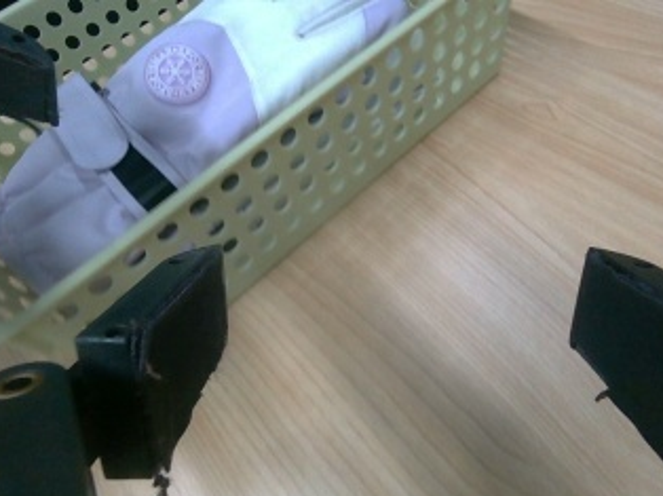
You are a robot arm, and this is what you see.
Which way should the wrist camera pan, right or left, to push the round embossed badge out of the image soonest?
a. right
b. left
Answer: a
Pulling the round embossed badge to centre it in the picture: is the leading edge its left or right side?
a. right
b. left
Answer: a
